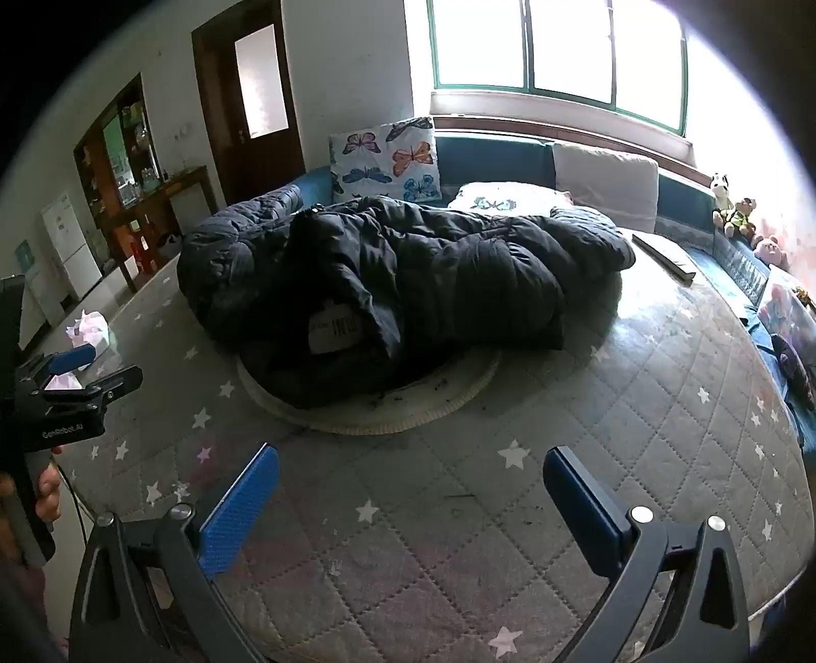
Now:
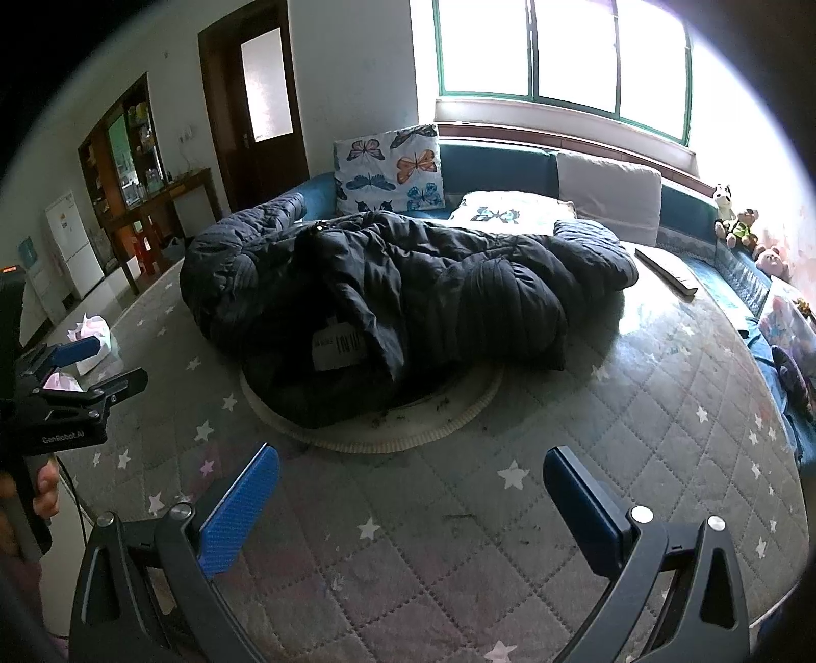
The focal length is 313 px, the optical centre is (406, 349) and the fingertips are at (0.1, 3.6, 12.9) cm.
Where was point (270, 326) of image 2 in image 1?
[266, 311]
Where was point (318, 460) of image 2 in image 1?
[314, 443]
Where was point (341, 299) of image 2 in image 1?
[337, 279]
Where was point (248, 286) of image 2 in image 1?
[245, 273]
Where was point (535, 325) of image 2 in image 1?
[533, 302]
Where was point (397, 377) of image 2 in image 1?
[394, 354]
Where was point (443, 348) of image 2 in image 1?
[440, 327]
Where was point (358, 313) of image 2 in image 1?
[354, 292]
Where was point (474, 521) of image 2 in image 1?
[475, 501]
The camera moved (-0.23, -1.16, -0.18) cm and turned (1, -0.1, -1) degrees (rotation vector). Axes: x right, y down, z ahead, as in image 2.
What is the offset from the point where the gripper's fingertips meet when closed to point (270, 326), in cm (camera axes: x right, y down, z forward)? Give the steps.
In image 1: (266, 311)
Lens distortion: too large to triangulate
Estimated depth ≈ 26.2 cm
Right of the camera ≈ -12.3 cm
Down from the camera ≈ -2.0 cm
From the fingertips = (right, down, depth) − fingertips = (-12.3, -2.0, 26.2) − (0.1, 3.6, 12.9) = (-12.4, -5.6, 13.3) cm
Is that point where the fingertips would close? no
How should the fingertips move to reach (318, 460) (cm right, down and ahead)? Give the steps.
In image 1: (314, 443)
Lens distortion: too large to triangulate
Estimated depth ≈ 23.4 cm
Right of the camera ≈ -7.1 cm
Down from the camera ≈ 8.9 cm
From the fingertips = (right, down, depth) − fingertips = (-7.1, 8.9, 23.4) − (0.1, 3.6, 12.9) = (-7.2, 5.3, 10.5) cm
Is that point where the fingertips would close? no
